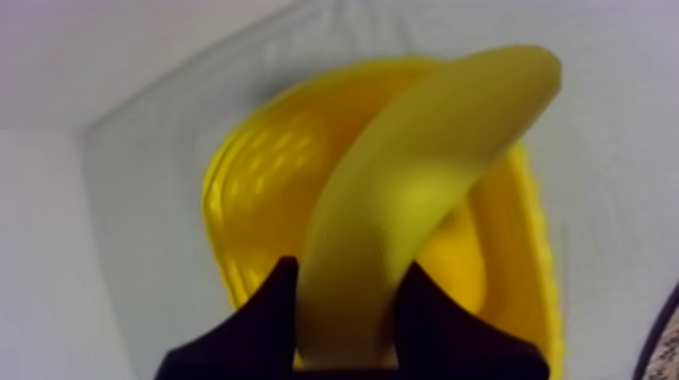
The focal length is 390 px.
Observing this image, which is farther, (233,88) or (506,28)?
(233,88)

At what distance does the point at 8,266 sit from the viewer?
1.174 ft

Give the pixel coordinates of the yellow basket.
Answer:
[253, 192]

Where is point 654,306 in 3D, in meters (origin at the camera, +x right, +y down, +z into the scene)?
(0.259, 0.093, 0.233)

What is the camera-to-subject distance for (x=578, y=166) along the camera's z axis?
257mm

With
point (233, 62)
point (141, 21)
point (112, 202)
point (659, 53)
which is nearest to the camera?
point (659, 53)

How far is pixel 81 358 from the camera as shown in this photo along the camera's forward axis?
419 millimetres

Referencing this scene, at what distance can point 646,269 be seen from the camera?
0.24 meters

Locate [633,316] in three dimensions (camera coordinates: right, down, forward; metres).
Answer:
(0.241, 0.101, 0.241)

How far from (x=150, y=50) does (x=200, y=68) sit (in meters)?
0.06

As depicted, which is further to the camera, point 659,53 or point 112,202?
point 112,202

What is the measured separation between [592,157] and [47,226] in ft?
2.06

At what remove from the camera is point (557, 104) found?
26.0cm

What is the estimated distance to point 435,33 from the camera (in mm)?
295

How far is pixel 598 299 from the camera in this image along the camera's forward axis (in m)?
0.25

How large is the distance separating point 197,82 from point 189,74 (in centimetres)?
1.6

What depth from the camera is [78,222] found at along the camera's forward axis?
1.529 ft

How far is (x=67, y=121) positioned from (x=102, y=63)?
160 millimetres

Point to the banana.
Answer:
(403,202)
